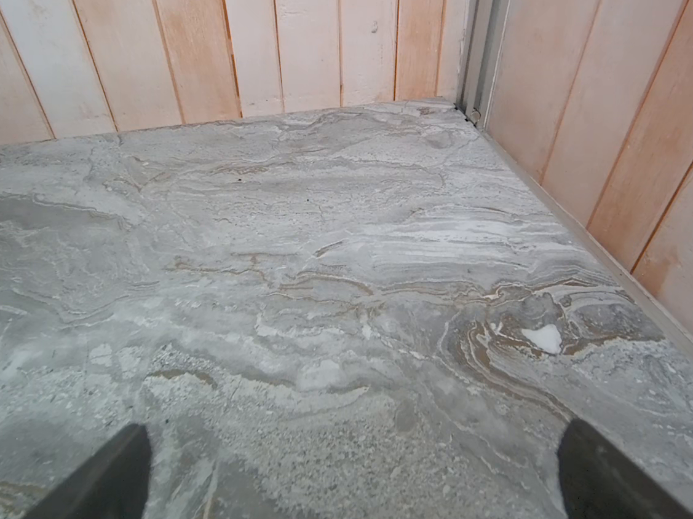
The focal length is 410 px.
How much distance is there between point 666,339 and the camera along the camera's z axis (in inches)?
9.56

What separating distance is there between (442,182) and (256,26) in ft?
0.809

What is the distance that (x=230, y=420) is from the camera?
0.218 metres

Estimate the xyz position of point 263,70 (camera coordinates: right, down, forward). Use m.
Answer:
(-0.091, -0.195, 0.436)

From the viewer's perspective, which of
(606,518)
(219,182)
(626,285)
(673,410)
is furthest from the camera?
(219,182)

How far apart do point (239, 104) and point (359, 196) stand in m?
0.206

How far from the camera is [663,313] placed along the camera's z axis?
28.8 centimetres

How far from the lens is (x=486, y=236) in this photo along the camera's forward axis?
0.307 meters

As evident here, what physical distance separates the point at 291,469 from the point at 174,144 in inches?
12.75

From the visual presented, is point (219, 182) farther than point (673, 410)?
Yes

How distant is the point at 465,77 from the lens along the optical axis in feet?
1.527

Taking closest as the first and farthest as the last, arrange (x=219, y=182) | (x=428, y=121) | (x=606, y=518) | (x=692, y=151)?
(x=606, y=518)
(x=692, y=151)
(x=219, y=182)
(x=428, y=121)

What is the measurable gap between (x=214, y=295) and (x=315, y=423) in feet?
0.350

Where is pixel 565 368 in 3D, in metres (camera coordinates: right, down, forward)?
(0.121, 0.054, 0.232)

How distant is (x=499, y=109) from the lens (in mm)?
453

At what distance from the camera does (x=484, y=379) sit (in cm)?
22.9

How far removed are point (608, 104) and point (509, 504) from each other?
28.4 cm

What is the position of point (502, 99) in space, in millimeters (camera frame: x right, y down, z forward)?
(175, -169, 445)

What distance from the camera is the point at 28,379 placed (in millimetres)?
236

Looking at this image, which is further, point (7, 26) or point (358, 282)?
point (7, 26)

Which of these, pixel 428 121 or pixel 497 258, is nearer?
pixel 497 258

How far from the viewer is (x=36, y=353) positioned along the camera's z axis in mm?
246

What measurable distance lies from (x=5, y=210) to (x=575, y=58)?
493mm
